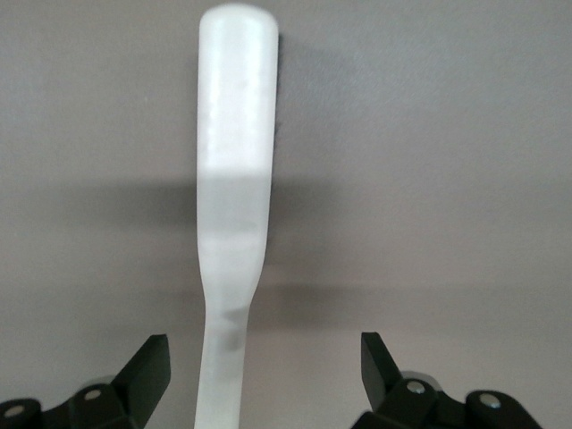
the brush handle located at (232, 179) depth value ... 0.18 m
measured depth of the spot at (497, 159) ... 0.21 m
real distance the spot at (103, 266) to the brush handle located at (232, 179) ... 0.13 m
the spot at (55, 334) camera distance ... 0.25 m
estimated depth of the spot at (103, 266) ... 0.24 m
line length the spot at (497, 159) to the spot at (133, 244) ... 0.24 m
